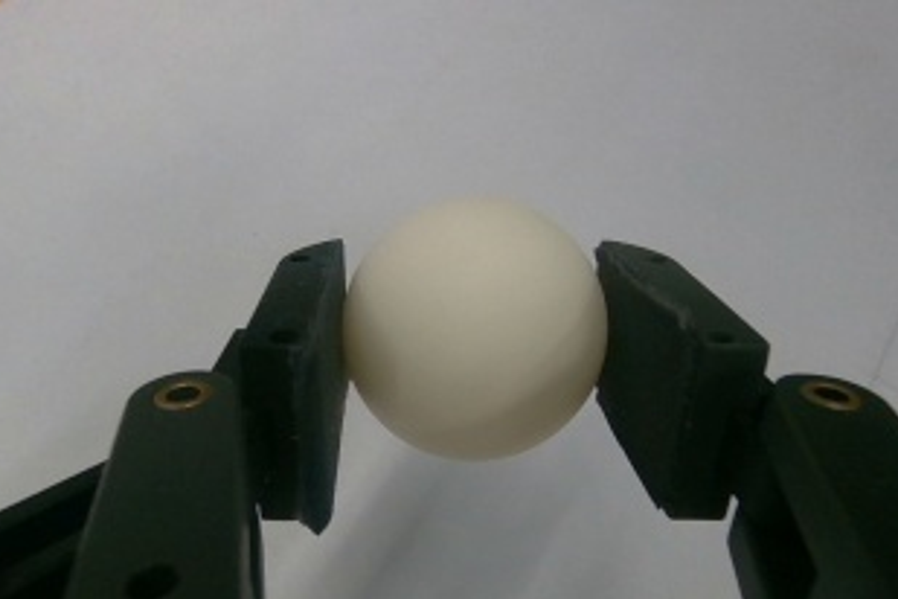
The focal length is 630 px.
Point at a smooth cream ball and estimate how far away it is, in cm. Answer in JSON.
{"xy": [475, 300], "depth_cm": 9.6}
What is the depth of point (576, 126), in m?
0.213
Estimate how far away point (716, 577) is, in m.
0.151
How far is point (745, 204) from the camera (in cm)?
20.5
